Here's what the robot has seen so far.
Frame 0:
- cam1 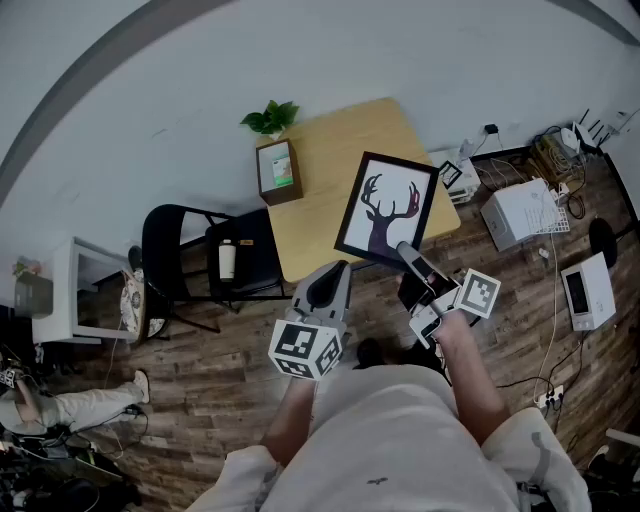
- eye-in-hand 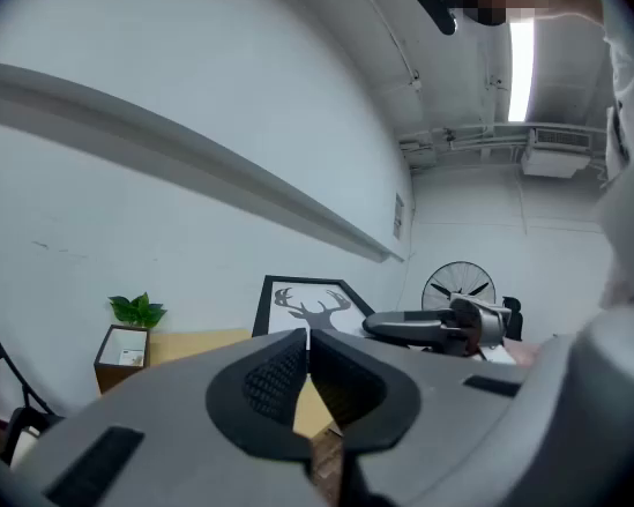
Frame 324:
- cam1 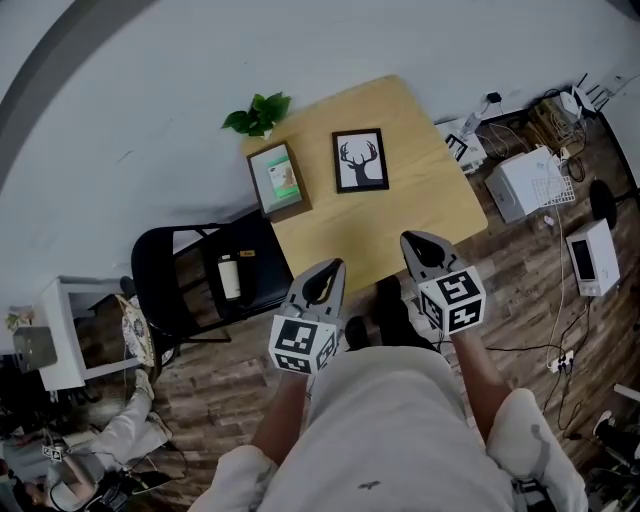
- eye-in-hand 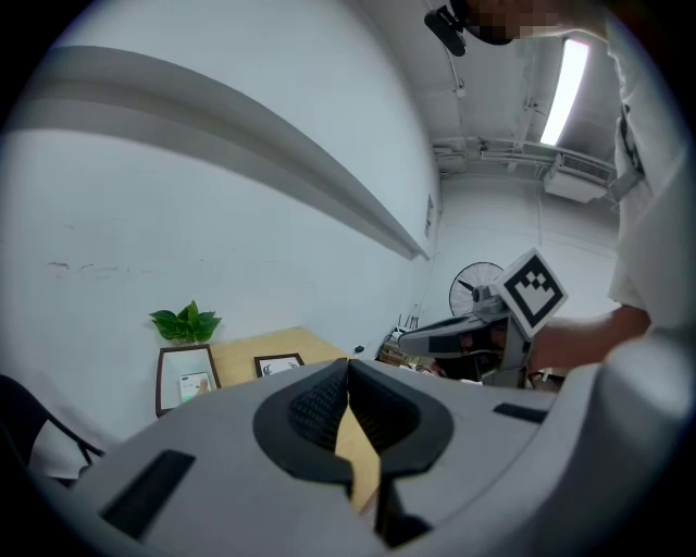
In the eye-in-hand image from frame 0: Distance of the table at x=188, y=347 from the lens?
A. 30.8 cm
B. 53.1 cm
B
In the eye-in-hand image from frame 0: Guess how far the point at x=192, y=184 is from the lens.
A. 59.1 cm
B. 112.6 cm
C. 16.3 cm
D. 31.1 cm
A
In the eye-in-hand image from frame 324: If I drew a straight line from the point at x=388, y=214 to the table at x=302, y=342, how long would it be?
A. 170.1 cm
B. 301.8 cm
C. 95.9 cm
C
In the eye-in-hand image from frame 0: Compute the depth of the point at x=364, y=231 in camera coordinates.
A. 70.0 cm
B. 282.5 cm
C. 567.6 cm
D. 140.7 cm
D
